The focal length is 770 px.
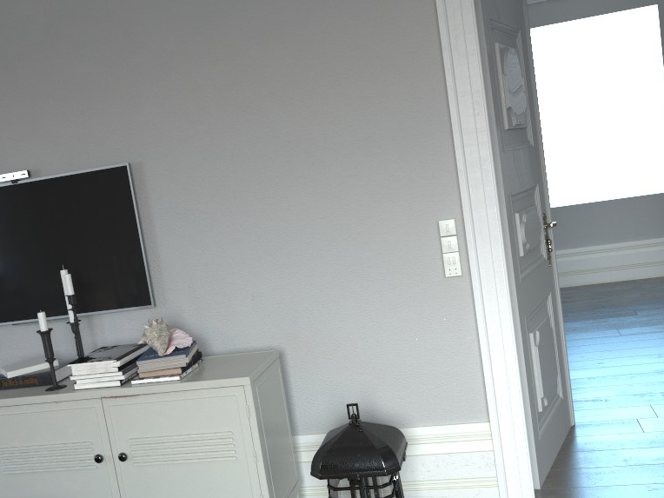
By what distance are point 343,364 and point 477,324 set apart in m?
0.56

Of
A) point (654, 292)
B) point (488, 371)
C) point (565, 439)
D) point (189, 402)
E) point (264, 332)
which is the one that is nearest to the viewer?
point (189, 402)

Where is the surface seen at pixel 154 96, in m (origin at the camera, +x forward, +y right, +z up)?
(3.13, -0.72, 0.62)

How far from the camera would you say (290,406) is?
125 inches

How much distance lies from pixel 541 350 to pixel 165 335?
1.59 m

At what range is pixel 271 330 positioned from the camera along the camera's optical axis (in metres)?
3.15

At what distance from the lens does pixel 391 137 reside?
2957 mm

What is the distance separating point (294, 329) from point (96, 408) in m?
0.83

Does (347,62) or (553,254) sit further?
(553,254)

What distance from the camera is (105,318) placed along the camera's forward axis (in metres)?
3.29

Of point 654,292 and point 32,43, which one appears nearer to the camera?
point 32,43

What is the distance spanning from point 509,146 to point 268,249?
108cm

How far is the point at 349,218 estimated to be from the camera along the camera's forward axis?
3.03m

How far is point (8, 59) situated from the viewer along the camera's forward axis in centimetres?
323

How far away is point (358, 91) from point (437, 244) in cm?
66

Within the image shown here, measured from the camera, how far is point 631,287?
274 inches

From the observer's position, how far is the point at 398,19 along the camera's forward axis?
9.51 ft

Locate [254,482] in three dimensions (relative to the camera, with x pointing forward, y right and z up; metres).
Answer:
(2.68, -0.27, -0.82)

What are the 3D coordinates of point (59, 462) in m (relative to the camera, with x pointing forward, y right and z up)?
(2.82, -1.02, -0.80)

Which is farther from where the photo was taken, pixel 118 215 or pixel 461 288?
pixel 118 215

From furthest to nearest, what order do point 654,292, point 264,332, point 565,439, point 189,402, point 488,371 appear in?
point 654,292 > point 565,439 > point 264,332 > point 488,371 > point 189,402

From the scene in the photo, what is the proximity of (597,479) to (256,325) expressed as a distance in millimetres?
1539

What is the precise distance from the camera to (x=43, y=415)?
2.82 metres
